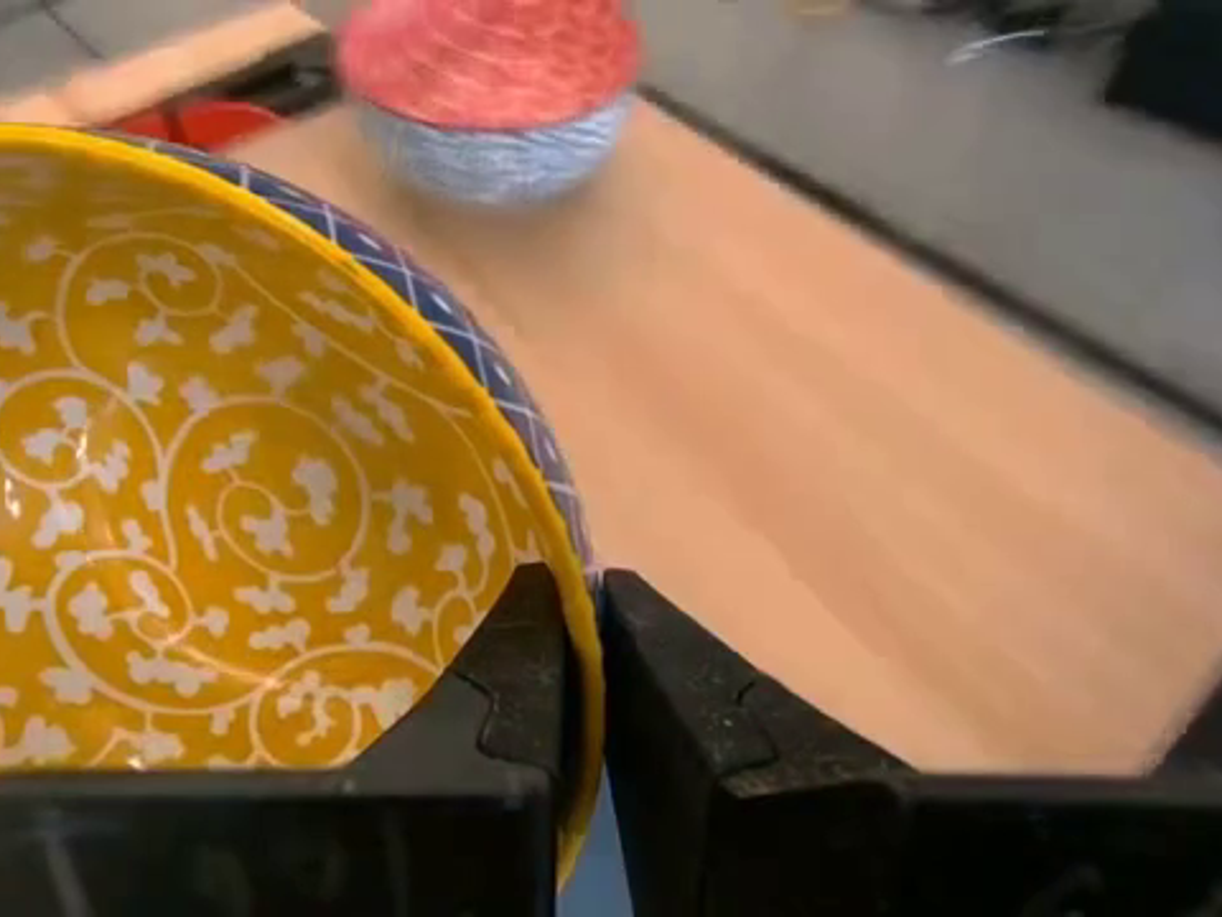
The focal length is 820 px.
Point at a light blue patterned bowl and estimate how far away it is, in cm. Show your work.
Position in the image: (484, 166)
Endpoints: (384, 155), (613, 146)
Size in pixels = √((613 - 384)² + (155 - 146)²) = 229 px
Real size ≈ 9.2 cm
Distance from the camera = focal length × real size / size in pixels = 820 × 9.2 / 229 = 32.9 cm
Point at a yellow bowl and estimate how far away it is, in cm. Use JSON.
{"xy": [118, 510], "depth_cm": 14.1}
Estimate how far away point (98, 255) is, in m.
0.117
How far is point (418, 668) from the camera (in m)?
0.134
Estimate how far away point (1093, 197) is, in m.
1.881
